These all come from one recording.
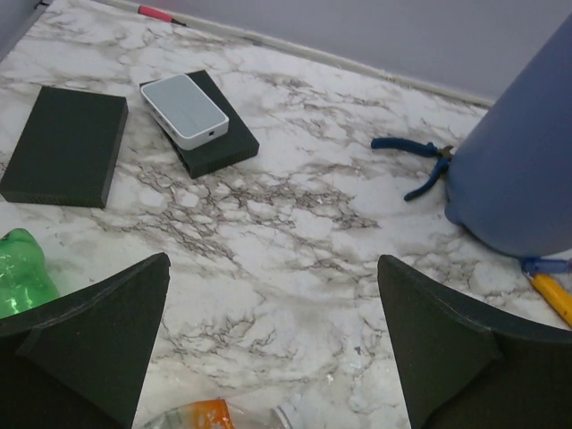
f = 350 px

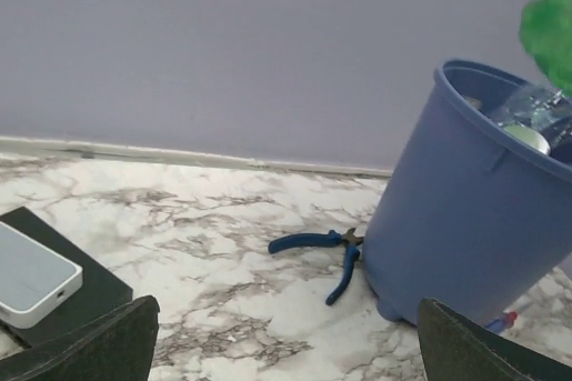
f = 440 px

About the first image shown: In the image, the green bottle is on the left.
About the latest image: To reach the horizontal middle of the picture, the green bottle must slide left.
